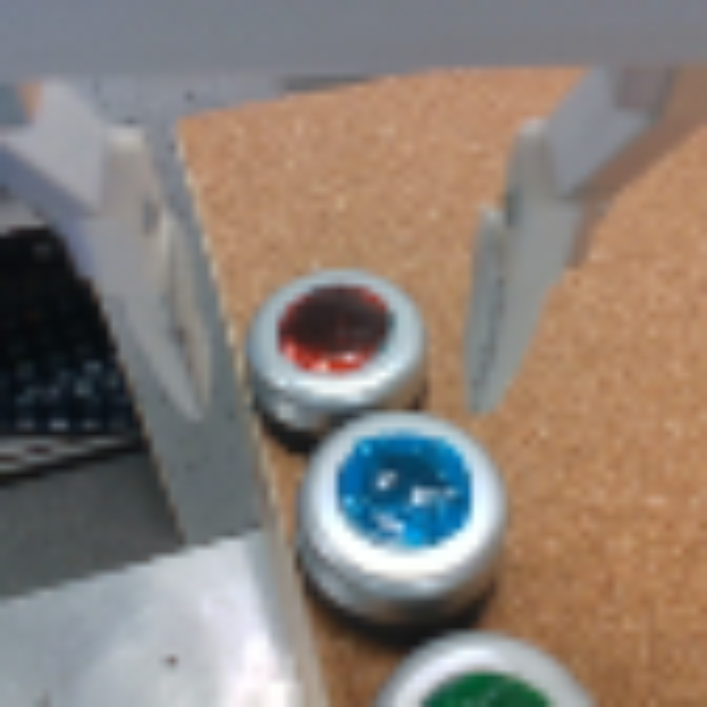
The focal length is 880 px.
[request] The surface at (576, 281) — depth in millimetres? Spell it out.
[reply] three hundred eighty-nine millimetres
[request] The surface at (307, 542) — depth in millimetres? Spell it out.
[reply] two hundred seventy-seven millimetres
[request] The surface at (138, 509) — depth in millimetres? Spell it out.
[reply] one thousand seven hundred seventy-four millimetres
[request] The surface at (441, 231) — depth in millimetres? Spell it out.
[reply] four hundred fourteen millimetres
